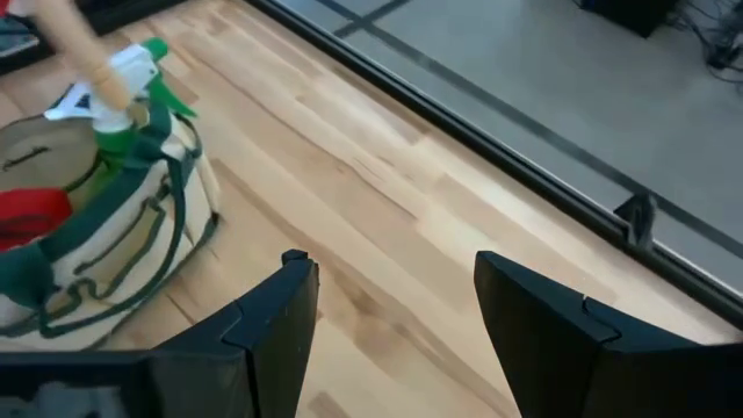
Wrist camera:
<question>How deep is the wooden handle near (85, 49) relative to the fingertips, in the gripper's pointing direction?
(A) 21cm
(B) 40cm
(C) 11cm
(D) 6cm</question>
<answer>C</answer>
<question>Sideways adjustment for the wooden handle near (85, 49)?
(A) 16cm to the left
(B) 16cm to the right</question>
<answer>A</answer>
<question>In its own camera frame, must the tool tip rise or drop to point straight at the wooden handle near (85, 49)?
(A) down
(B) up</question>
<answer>B</answer>
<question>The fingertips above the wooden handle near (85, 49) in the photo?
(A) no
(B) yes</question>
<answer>A</answer>
